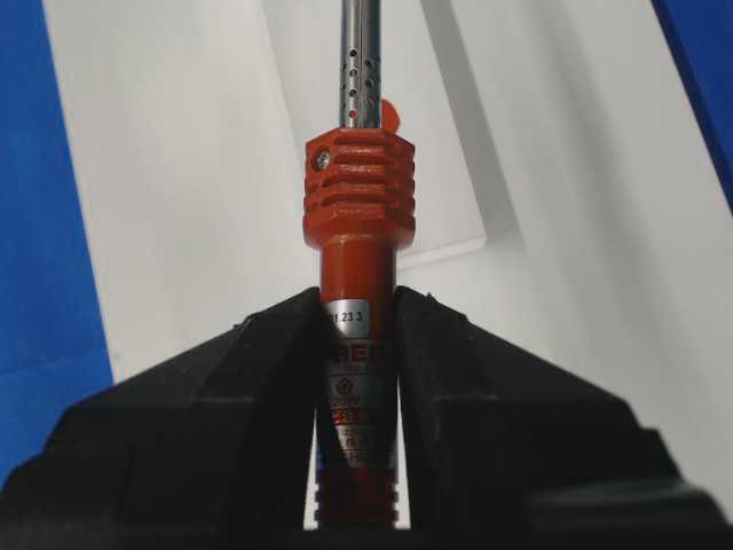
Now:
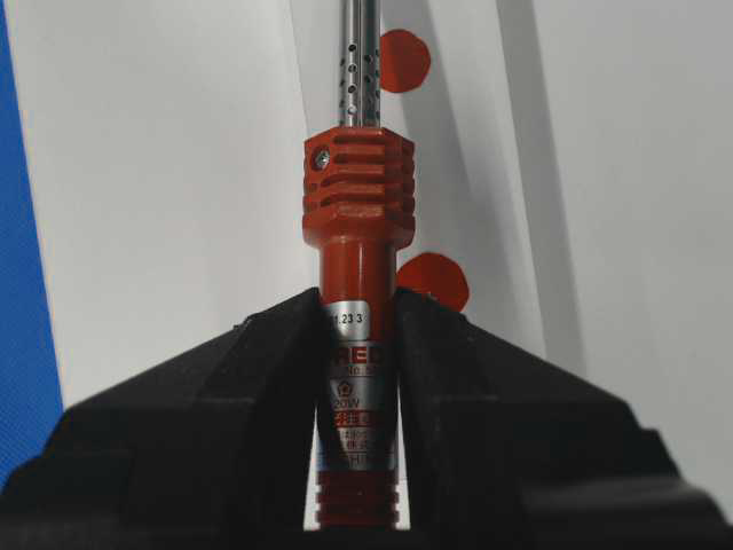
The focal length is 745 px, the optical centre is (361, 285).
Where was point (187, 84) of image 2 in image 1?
[185, 33]
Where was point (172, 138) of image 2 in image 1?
[175, 71]
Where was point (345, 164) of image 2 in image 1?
moved
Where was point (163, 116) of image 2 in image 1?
[168, 57]
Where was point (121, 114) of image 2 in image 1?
[136, 60]
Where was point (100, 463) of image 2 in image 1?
on the gripper
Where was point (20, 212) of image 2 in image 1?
[60, 142]
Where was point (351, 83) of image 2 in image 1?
moved
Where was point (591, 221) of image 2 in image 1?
[497, 85]
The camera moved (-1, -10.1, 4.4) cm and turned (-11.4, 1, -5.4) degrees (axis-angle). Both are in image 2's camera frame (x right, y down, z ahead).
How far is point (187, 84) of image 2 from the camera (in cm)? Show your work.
Match in image 1: (185, 33)
Lens distortion: small
Corrected for the turn = (185, 33) rotated by (11.4, -1, 5.4) degrees = (188, -167)
Disparity in y = -167 − 84 = -251 px
Pixels from centre = -167 − 285 = -452 px
Depth = (focal length × move down − pixels from centre × move ahead) / disparity = (745 × (-10.1) − (-452) × 4.4) / (-251) = (-7524.5 − (-1988.8)) / (-251) = -5535.7 / (-251) = 22.1 cm
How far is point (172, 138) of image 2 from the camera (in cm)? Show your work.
Match in image 1: (175, 71)
Lens distortion: small
Corrected for the turn = (175, 71) rotated by (11.4, -1, 5.4) degrees = (175, -122)
Disparity in y = -122 − 138 = -260 px
Pixels from centre = -122 − 285 = -407 px
Depth = (focal length × move down − pixels from centre × move ahead) / disparity = (745 × (-10.1) − (-407) × 4.4) / (-260) = (-7524.5 − (-1790.8)) / (-260) = -5733.7 / (-260) = 22.1 cm
